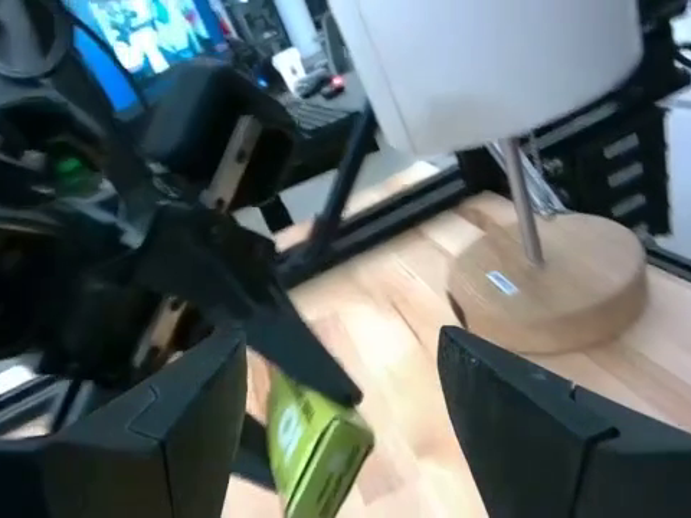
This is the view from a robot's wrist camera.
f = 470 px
in-plane offset from the gripper's centerline to the box at (315,449): Left 0.7 centimeters, down 2.8 centimeters
